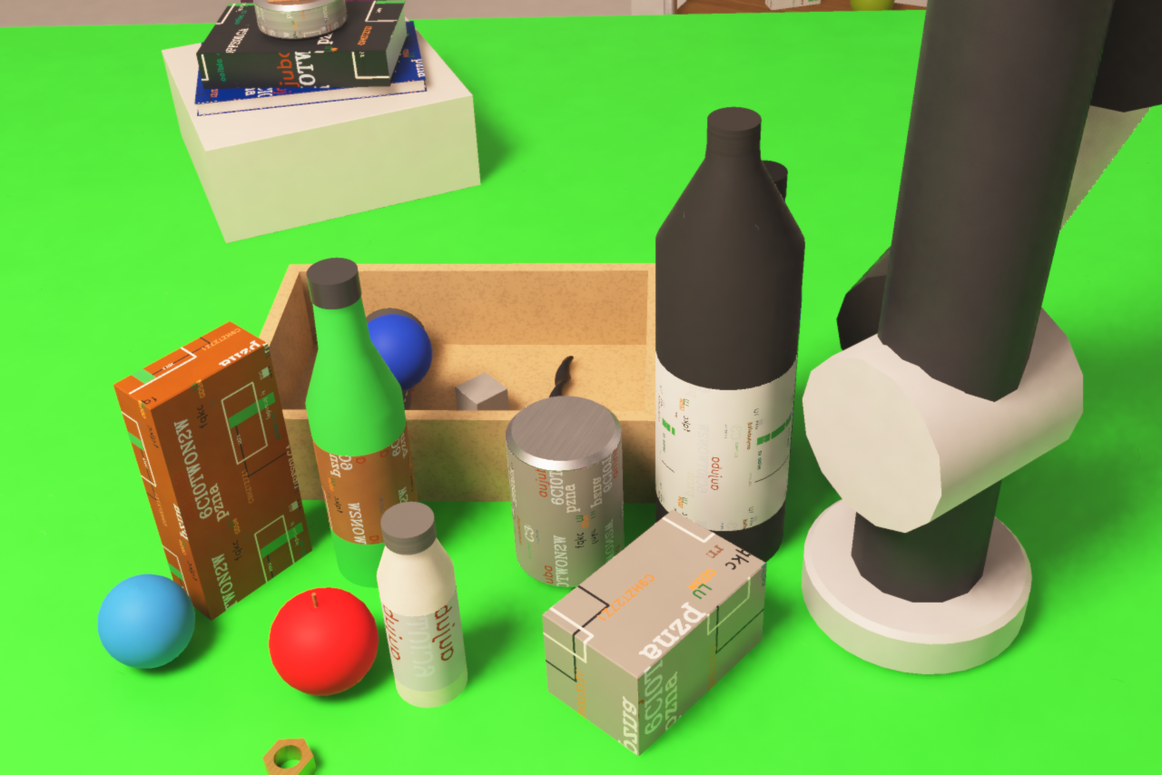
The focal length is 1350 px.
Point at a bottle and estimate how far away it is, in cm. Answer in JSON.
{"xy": [727, 342], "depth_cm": 78.9}
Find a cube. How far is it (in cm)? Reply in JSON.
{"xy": [482, 394], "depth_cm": 101.9}
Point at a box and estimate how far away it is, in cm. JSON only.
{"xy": [654, 630], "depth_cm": 77.4}
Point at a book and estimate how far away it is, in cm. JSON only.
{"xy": [309, 61], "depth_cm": 126.2}
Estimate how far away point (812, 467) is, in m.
0.987
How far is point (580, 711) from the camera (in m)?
0.812
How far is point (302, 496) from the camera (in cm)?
97.6
